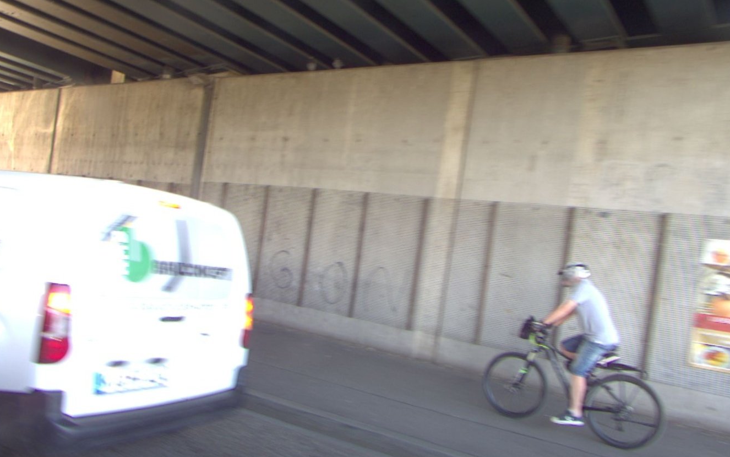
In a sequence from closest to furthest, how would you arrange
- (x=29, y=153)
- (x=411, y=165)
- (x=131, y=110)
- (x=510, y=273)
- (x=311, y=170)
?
(x=510, y=273)
(x=411, y=165)
(x=311, y=170)
(x=131, y=110)
(x=29, y=153)

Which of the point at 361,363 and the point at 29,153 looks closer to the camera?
the point at 361,363

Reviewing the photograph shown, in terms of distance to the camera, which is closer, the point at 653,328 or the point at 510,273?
the point at 653,328

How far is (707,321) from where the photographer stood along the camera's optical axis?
6.66m

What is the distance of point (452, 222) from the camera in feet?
27.5

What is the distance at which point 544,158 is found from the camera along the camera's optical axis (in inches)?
308

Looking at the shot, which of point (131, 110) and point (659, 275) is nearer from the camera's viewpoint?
point (659, 275)

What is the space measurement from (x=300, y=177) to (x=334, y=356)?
11.1ft

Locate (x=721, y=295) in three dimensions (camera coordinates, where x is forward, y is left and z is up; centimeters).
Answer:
(663, -417, -76)

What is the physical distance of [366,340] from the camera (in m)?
8.79

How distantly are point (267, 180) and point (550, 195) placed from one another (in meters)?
5.03

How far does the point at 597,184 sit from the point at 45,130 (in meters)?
13.2

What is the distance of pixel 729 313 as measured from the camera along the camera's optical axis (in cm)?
659

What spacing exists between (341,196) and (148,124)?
536 centimetres

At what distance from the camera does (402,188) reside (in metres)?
8.78

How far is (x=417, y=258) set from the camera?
8.53 m

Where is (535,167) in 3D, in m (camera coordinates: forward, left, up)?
(7.87, -2.38, 0.81)

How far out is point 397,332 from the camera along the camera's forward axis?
8525mm

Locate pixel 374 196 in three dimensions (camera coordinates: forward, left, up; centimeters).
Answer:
(903, -14, 50)

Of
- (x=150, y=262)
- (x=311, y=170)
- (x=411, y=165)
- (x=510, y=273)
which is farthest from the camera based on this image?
(x=311, y=170)

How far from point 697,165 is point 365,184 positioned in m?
4.57

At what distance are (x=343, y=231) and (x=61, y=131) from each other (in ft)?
29.2

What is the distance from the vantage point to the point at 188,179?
11131 millimetres
